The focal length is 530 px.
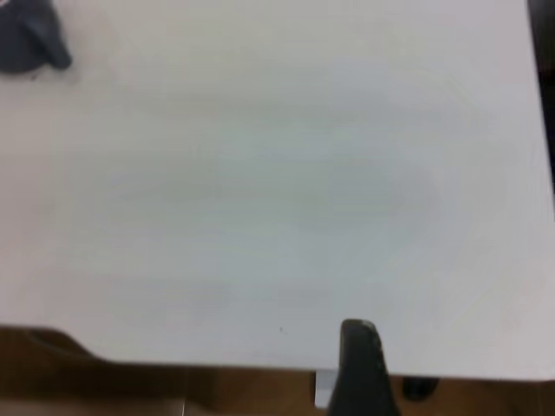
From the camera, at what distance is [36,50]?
510mm

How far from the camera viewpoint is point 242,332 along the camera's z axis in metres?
0.451

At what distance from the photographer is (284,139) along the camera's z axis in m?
0.517

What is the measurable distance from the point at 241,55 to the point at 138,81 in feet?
0.357

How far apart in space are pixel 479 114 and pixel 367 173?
0.437ft

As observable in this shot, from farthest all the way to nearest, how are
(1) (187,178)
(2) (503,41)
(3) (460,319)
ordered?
(2) (503,41)
(1) (187,178)
(3) (460,319)

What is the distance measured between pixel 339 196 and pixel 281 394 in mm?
791

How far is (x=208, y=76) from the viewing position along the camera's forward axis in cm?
54.1

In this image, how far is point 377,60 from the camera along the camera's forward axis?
1.808 ft

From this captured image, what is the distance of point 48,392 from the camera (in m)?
1.169

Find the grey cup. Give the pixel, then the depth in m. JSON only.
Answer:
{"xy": [26, 39], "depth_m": 0.492}

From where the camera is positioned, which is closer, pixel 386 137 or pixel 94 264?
pixel 94 264

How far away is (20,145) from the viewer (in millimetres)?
511

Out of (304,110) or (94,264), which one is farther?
(304,110)

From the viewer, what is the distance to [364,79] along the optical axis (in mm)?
543

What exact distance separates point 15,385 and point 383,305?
1.024m

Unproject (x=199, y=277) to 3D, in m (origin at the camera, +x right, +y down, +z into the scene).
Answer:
(-0.065, 0.058, 0.467)

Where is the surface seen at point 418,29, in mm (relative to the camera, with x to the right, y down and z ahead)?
(155, -194, 565)
